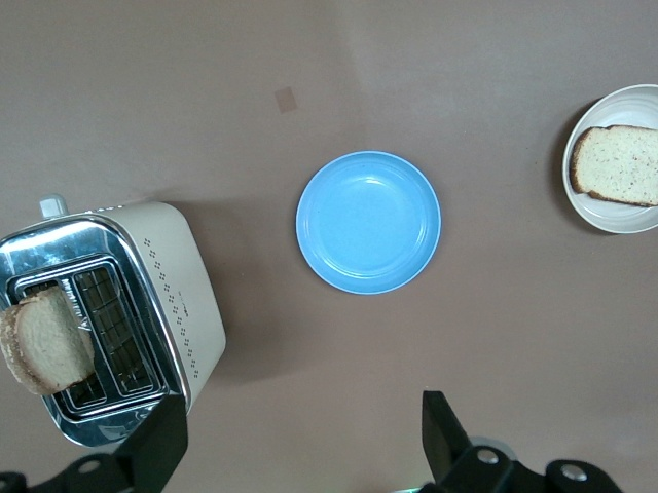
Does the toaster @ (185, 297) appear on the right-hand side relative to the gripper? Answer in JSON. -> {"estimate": false}
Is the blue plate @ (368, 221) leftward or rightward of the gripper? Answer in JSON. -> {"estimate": "right"}
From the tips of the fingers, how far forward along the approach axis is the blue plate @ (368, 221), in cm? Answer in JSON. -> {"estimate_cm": 40.5}
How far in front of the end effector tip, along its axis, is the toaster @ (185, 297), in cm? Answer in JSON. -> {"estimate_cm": 30.5}
